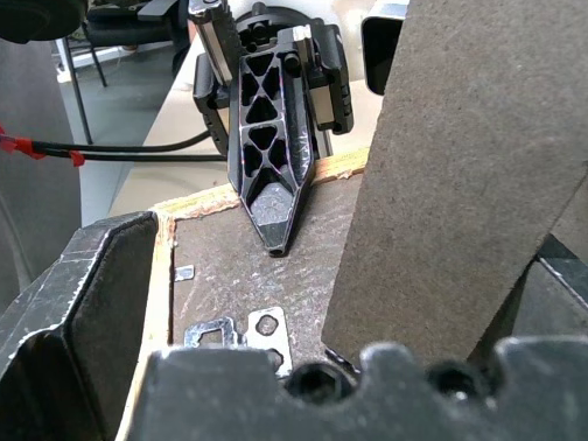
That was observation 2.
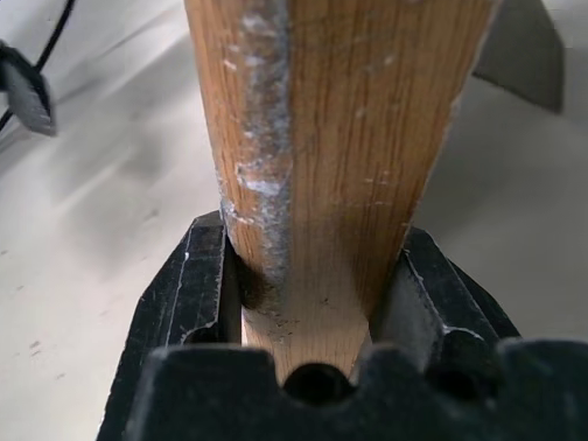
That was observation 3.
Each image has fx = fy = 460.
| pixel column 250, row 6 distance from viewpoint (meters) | 0.053 |
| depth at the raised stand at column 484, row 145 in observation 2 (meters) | 0.077 |
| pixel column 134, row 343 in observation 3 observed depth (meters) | 0.063 |
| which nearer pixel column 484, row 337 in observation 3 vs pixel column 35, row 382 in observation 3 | pixel column 484, row 337 in observation 3 |
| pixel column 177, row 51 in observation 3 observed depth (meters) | 0.266 |
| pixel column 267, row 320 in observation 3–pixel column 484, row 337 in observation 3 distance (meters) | 0.041 |
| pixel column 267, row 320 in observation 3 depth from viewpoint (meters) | 0.091 |
